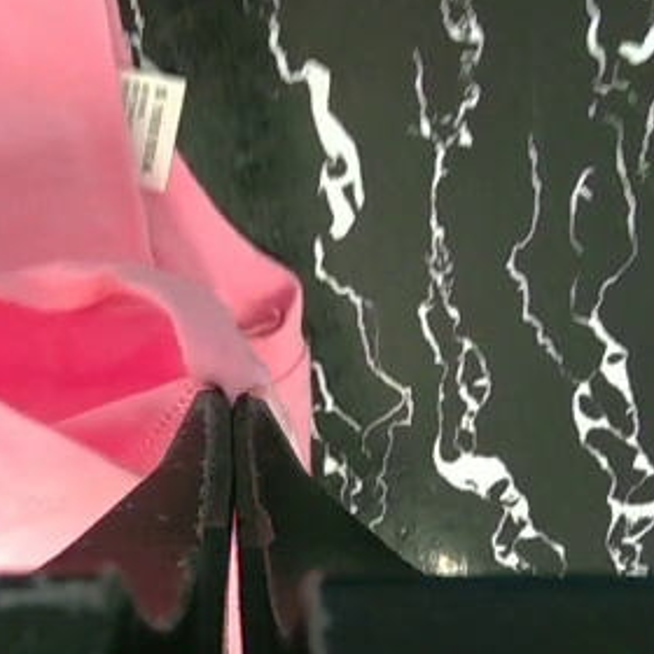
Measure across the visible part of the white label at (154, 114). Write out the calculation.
Real span ~ 3.1 cm
Endpoints: (154, 73), (154, 190)
Span in pixels = 190 - 73 = 117 px
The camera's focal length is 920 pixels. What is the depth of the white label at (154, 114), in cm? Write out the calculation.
Depth = focal length * real span / span in pixels = 920 * 3.1 / 117 = 24.4 cm
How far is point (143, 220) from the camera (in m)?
0.240
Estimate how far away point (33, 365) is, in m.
0.219
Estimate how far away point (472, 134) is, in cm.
28.1
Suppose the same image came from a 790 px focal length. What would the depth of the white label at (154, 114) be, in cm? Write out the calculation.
Depth = focal length * real span / span in pixels = 790 * 3.1 / 117 = 20.9 cm
